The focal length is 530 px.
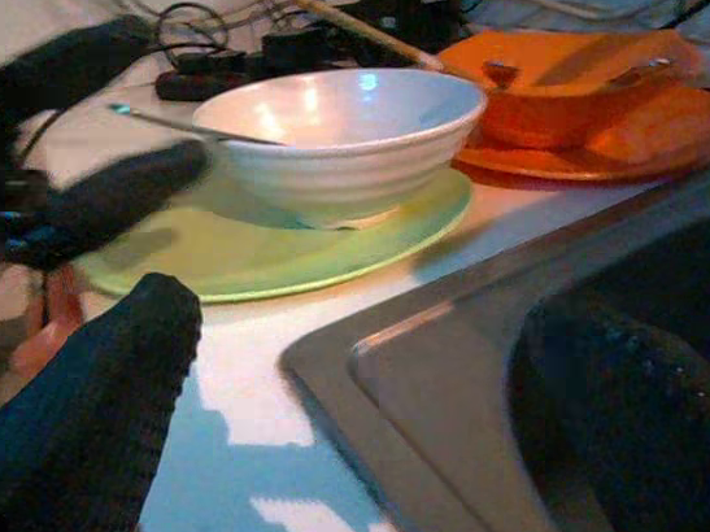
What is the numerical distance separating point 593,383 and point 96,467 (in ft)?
0.237

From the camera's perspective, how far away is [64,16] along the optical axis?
2.159 ft

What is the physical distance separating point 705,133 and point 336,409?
32.4 cm

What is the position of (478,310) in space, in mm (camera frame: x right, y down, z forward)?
(54, 19, 228)

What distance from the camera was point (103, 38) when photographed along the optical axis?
0.212 meters

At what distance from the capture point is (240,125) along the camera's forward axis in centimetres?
31.4

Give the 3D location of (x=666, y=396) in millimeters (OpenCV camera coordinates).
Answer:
(41, 17, 68)

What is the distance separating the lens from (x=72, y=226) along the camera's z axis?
0.192 meters

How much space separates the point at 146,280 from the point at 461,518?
111 mm

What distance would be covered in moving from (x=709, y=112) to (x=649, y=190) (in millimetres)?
104

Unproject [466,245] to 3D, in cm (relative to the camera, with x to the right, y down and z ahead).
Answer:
(6.0, -1.1, 27.8)

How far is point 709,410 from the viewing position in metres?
0.063

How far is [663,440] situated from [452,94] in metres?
0.270

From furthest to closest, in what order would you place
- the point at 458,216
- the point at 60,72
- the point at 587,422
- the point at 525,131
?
the point at 525,131
the point at 458,216
the point at 60,72
the point at 587,422

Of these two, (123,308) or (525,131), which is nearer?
(123,308)

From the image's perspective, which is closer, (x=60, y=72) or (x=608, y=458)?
(x=608, y=458)

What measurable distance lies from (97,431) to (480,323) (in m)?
0.180

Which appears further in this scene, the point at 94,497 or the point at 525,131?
the point at 525,131

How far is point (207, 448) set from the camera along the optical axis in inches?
7.23

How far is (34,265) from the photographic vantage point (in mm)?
201

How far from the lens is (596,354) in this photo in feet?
0.267

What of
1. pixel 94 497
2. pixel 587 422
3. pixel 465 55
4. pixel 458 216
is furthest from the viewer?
pixel 465 55

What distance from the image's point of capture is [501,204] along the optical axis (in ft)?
1.037
